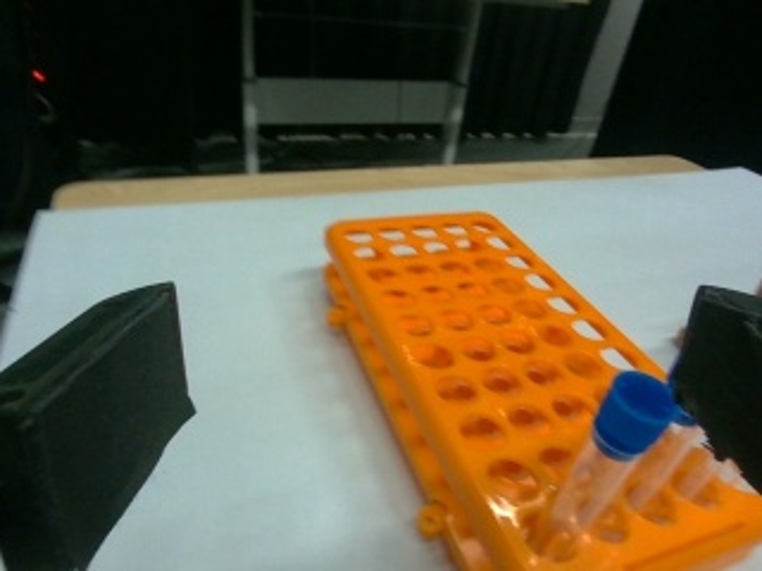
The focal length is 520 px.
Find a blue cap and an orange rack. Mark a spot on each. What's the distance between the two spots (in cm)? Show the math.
Blue cap: at (634, 417), depth ≈ 12.0 cm
Orange rack: at (491, 350), depth ≈ 24.8 cm
Gap in the image plane ≈ 0.6 cm
Depth gap = 24.8 - 12.0 = 12.8 cm
Total distance = √(gap in the image plane² + depth gap²) = √(0.6² + 12.8²) = 12.8 cm
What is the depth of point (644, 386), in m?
0.129
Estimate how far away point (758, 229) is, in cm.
51.8
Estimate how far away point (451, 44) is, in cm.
213.2
